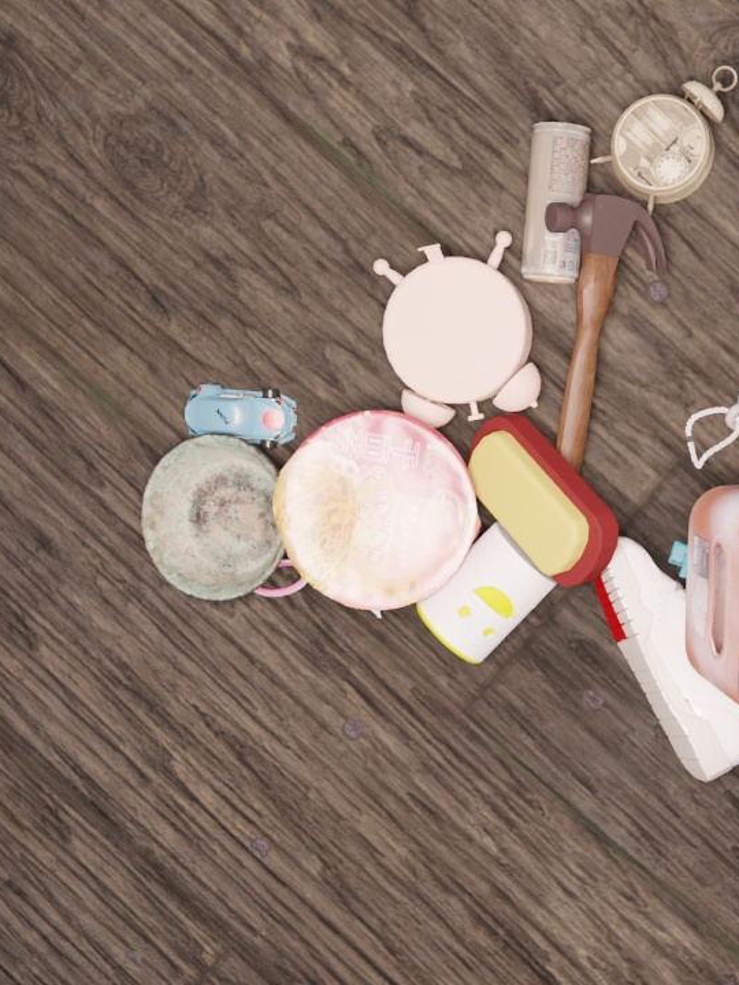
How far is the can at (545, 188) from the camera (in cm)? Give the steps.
Edges: (562, 121), (548, 283)
Real span parallel to the image plane ≈ 14.5 cm
Span in the image = √((562 - 548)² + (283 - 121)²) = 163 px
Focal length ≈ 1260 px
Distance from the camera = focal length · real span / span in the image = 1260 · 14.5 / 163 = 112.1 cm
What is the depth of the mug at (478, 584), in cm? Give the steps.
Edges: (524, 555), (440, 643)
Real span parallel to the image plane ≈ 11.2 cm
Span in the image = √((524 - 440)² + (643 - 555)²) = 122 px
Distance from the camera = focal length · real span / span in the image = 1260 · 11.2 / 122 = 115.7 cm
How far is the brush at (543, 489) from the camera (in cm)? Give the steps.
Edges: (476, 433), (602, 572)
Real span parallel to the image plane ≈ 16.6 cm
Span in the image = √((602 - 476)² + (572 - 433)²) = 188 px
Distance from the camera = focal length · real span / span in the image = 1260 · 16.6 / 188 = 111.3 cm
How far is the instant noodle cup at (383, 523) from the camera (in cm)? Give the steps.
Edges: (273, 512), (478, 512)
Real span parallel to the image plane ≈ 18.8 cm
Span in the image = 478 - 273 = 205 px
Distance from the camera = focal length · real span / span in the image = 1260 · 18.8 / 205 = 115.6 cm
